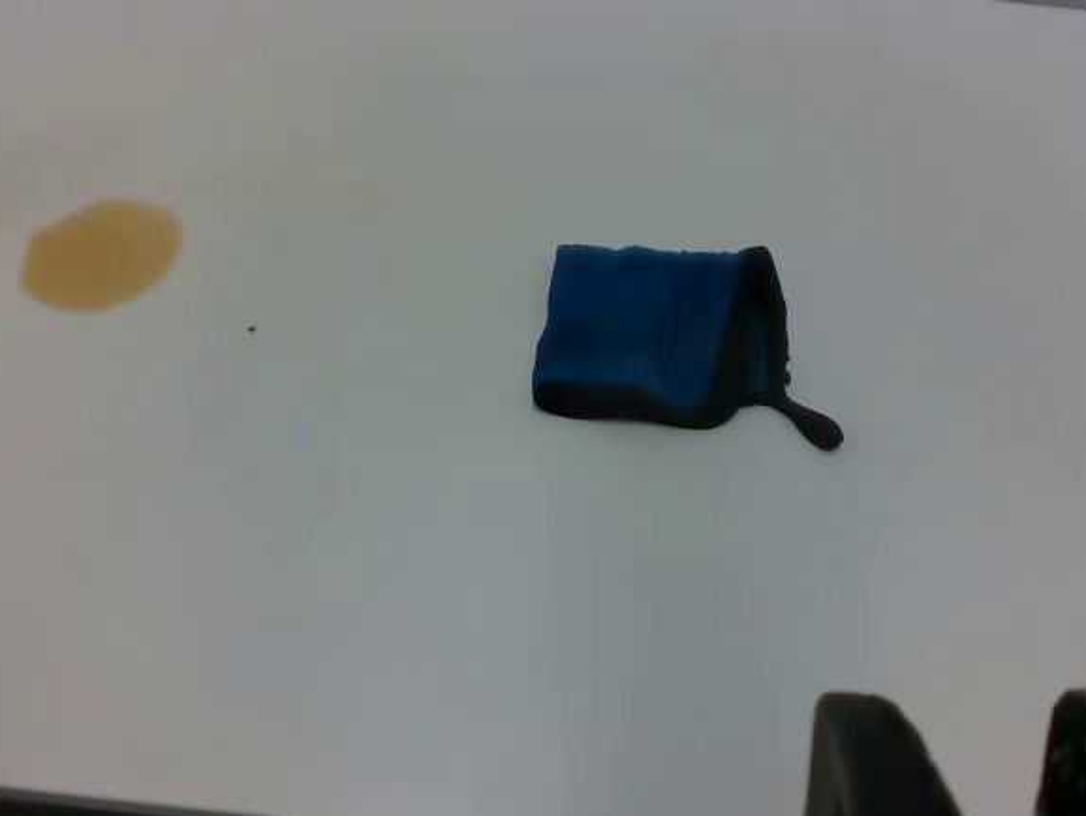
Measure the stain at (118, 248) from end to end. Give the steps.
Actual span ≈ 8.7 cm
Opposite edges: (27, 292), (178, 220)
Apparent span = √((178 - 27)² + (292 - 220)²) = 167 px
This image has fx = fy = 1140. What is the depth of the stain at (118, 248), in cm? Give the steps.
Depth = focal length × actual span / apparent span = 1140 × 8.7 / 167 = 59.4 cm
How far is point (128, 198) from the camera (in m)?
0.638
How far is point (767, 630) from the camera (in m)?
0.496
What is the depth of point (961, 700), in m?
0.477
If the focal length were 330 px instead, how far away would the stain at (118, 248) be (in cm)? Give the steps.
Depth = focal length × actual span / apparent span = 330 × 8.7 / 167 = 17.2 cm
